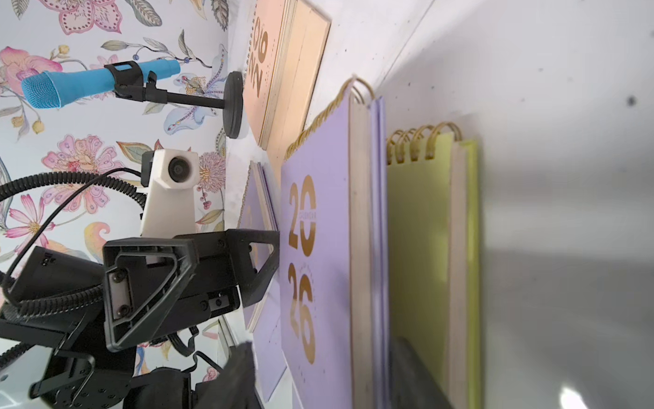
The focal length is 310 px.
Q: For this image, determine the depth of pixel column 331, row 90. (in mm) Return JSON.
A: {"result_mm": 213}
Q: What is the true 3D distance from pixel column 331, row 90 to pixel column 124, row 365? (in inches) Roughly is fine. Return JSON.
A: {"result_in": 11}
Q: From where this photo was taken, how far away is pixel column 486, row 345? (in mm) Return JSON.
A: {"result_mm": 111}
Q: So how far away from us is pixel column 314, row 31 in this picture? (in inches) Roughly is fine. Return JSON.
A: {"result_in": 9}
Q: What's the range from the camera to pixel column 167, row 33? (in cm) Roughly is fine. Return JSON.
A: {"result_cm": 70}
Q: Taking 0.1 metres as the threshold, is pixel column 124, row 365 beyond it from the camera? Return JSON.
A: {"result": true}
